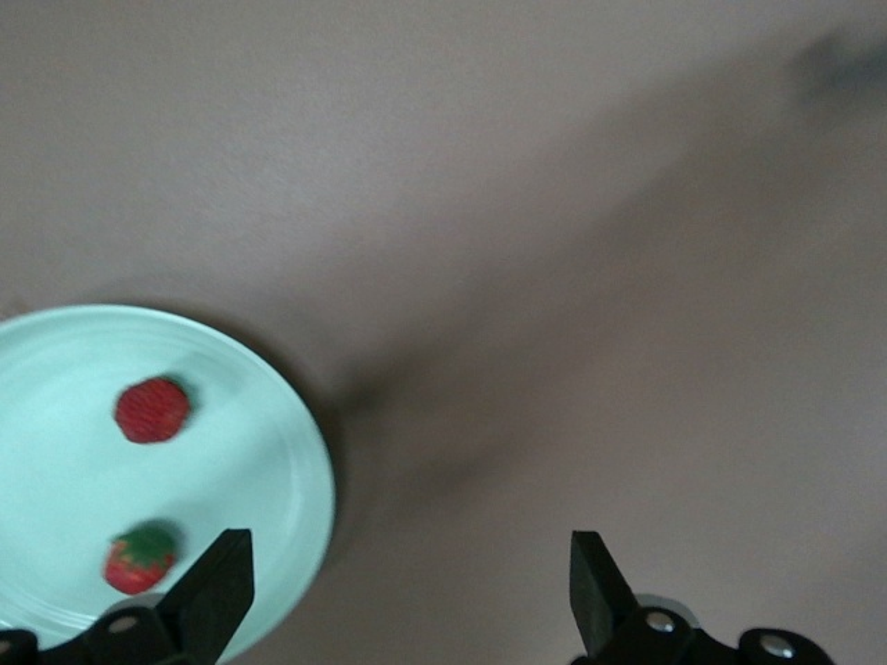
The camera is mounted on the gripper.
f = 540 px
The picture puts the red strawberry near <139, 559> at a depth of 259 millimetres.
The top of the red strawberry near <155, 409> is 32 millimetres above the table.
